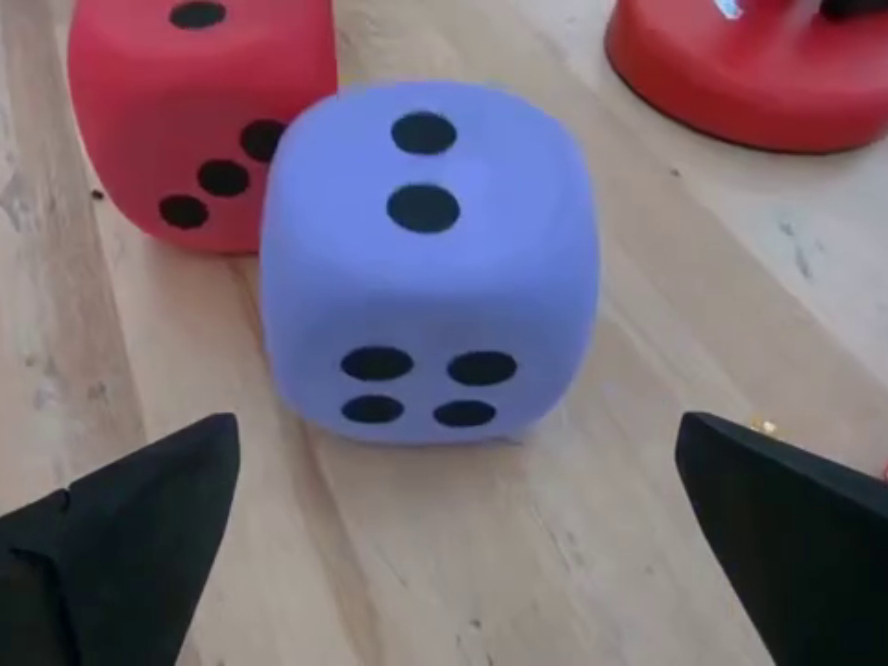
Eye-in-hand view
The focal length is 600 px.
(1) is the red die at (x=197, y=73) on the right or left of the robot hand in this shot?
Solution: left
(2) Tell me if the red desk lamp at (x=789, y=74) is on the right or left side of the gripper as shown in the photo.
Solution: right
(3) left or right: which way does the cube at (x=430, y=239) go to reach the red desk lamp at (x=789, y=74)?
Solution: right
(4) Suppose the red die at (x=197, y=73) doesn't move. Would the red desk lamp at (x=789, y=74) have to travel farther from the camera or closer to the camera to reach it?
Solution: closer
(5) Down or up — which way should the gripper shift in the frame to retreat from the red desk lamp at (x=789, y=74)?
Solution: down
